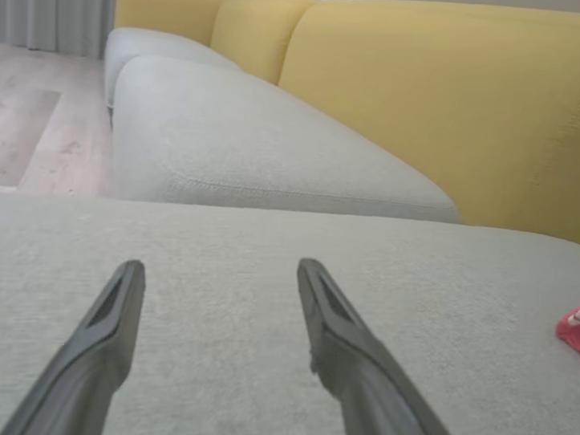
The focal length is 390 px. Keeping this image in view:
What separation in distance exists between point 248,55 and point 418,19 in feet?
3.559

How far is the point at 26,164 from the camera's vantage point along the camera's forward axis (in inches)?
43.42

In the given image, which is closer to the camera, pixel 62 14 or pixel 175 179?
pixel 175 179

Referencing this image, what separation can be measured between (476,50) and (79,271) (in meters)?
0.851

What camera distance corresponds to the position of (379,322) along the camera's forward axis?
0.818ft

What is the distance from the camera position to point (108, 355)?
2.78 inches

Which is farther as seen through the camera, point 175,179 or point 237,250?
point 175,179

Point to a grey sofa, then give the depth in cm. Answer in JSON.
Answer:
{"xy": [267, 143], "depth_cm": 65.2}

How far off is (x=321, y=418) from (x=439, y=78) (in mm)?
864

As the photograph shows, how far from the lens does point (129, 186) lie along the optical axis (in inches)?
23.77

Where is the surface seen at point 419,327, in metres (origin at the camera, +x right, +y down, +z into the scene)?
(0.080, 0.069, 0.258)

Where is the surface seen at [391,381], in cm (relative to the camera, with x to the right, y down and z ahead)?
(1.8, 2.9, 7.2)

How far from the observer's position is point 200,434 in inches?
5.77

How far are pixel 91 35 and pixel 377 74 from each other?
9.544 ft

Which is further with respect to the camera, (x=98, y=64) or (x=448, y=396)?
(x=98, y=64)

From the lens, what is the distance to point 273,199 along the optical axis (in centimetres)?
56.7

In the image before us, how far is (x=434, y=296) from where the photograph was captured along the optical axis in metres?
0.302

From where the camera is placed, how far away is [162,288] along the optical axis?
219 millimetres
